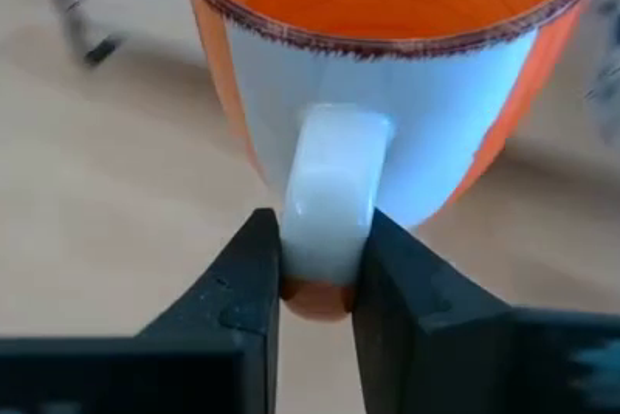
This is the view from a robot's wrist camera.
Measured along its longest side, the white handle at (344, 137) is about 3.3 centimeters.
